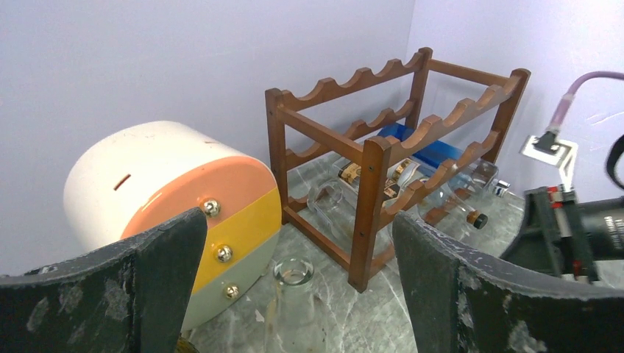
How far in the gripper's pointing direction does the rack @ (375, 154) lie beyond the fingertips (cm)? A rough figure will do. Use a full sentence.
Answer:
Projected onto the approach axis, the distance from the fingertips to the rack @ (375, 154) comes to 17 centimeters.
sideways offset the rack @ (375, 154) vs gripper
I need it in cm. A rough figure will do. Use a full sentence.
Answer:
The TCP must translate sideways to align with the rack @ (375, 154), by 8 centimeters right.
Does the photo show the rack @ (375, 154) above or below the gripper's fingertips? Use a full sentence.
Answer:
The rack @ (375, 154) appears above the gripper's fingertips in the photo.
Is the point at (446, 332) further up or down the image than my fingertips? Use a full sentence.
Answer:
The point at (446, 332) is further down in the image.
